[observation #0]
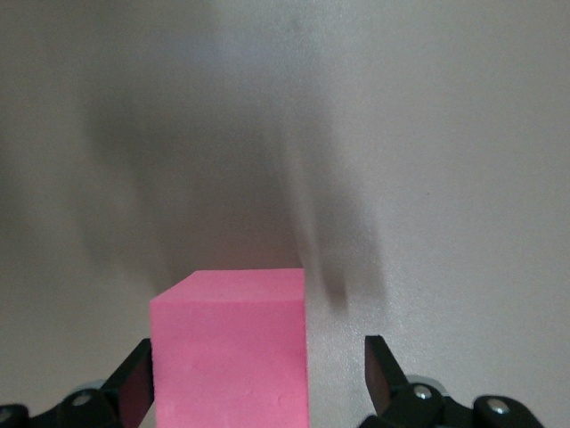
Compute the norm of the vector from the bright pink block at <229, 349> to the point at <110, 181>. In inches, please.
Approx. 4.6 inches
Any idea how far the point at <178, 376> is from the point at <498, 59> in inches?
Approx. 8.3 inches
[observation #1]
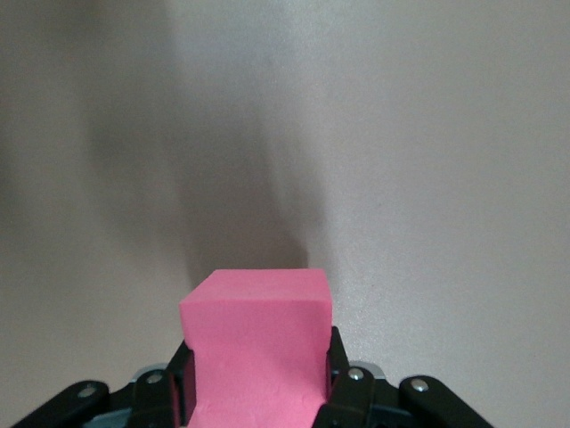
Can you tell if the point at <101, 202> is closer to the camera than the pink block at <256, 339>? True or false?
False
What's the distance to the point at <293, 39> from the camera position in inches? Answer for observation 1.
Approx. 8.3 inches
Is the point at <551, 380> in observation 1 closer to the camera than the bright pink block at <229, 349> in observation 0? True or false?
False
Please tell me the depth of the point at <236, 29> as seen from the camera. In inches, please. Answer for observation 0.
Approx. 7.1 inches
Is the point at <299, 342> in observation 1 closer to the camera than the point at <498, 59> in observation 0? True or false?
True
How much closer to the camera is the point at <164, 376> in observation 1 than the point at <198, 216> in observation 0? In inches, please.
2.8 inches
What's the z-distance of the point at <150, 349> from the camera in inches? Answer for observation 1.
Approx. 8.5 inches
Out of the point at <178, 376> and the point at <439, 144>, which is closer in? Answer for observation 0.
The point at <178, 376>
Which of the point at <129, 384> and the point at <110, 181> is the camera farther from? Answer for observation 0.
The point at <110, 181>
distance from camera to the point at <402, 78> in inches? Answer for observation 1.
Approx. 8.3 inches
